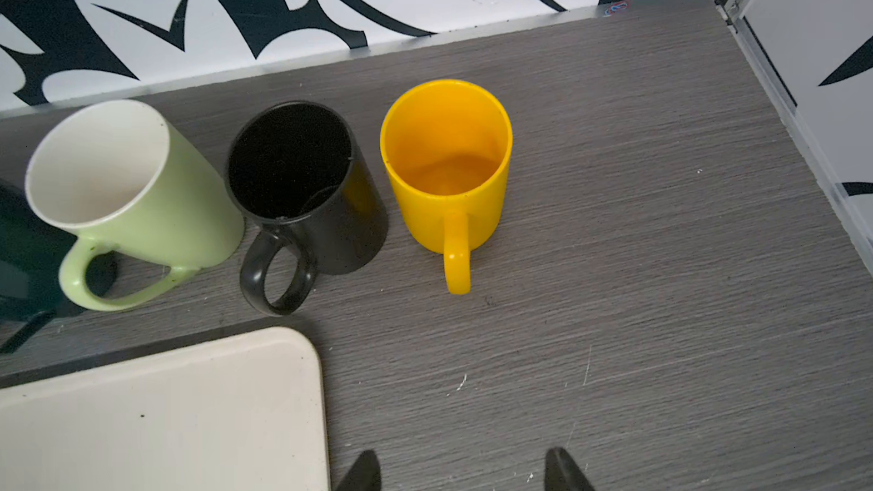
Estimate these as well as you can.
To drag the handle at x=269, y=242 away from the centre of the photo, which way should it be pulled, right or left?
left
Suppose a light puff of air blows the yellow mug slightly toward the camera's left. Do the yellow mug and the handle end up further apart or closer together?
closer together
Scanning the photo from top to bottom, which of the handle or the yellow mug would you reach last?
the handle
